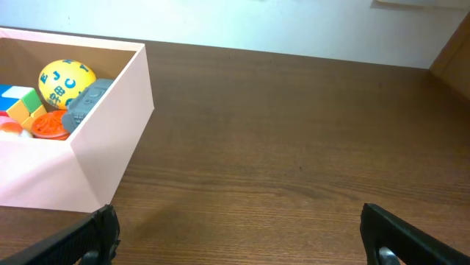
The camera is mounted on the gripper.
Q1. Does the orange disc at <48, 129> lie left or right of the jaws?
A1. The orange disc at <48, 129>? left.

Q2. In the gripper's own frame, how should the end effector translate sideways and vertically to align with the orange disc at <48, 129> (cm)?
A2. Shift 22.3 centimeters left and 4.3 centimeters down.

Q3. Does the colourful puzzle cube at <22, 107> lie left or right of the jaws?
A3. The colourful puzzle cube at <22, 107>? left.

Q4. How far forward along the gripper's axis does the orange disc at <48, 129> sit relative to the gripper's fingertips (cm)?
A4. 18.5 centimeters from the fingertips.

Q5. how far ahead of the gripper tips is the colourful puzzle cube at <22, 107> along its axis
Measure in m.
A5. It's 0.197 meters.

